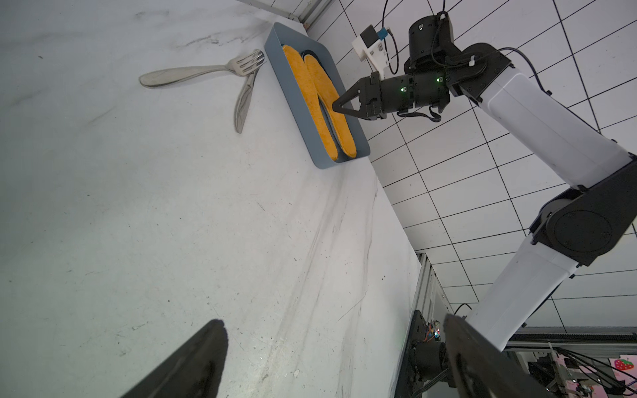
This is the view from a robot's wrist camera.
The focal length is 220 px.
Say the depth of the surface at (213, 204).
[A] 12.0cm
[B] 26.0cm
B
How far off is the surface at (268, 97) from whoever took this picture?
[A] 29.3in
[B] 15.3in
B
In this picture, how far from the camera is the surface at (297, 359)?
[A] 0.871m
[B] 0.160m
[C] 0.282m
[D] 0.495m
C
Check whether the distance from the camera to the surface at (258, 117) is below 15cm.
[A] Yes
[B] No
B
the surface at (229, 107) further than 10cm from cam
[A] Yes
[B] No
A
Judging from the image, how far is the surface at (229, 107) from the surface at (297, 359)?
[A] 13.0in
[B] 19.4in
A
